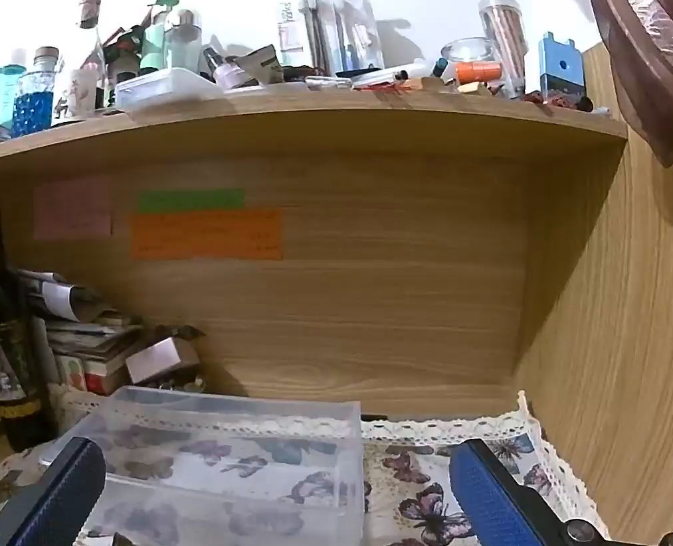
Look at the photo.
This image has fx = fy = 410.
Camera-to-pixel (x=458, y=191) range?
49.2 centimeters.
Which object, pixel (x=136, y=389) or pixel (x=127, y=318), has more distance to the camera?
Pixel (x=127, y=318).
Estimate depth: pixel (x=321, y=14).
42.4 centimeters.
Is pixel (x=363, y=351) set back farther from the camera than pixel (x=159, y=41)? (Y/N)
Y.
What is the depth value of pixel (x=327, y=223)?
50.3 centimeters.
